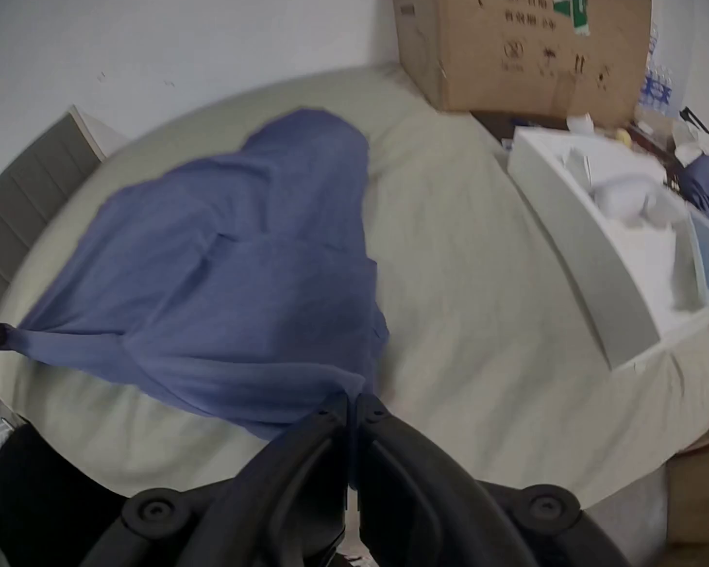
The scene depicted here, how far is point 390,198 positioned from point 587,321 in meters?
0.239

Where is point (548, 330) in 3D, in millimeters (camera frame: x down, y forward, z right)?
(39, 187, 158)

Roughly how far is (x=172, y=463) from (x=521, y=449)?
0.852 ft

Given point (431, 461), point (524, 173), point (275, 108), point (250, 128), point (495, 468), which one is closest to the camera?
point (431, 461)

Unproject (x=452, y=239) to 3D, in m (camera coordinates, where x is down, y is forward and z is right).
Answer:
(-0.043, 0.256, 0.096)

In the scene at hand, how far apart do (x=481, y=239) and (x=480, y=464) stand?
19.8 cm

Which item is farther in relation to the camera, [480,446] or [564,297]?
[564,297]

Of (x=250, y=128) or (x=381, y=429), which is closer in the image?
(x=381, y=429)

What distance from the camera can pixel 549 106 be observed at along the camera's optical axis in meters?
0.401

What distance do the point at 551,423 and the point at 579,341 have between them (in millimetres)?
74

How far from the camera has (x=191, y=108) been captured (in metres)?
0.887

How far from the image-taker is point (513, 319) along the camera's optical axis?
198mm

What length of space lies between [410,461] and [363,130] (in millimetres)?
474

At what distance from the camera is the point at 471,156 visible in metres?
0.341

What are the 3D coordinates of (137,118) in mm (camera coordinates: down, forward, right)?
(-763, 858, -997)

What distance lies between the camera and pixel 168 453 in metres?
0.164

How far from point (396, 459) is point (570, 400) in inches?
6.91

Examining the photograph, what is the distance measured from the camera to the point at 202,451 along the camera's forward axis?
16.5cm

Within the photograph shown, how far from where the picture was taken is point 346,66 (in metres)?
0.822

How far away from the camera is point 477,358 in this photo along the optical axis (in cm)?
18.6

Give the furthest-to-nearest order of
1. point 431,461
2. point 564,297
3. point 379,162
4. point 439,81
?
point 439,81 → point 379,162 → point 564,297 → point 431,461

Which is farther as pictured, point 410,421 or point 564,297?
point 564,297

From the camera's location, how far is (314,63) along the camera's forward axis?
80.8 centimetres
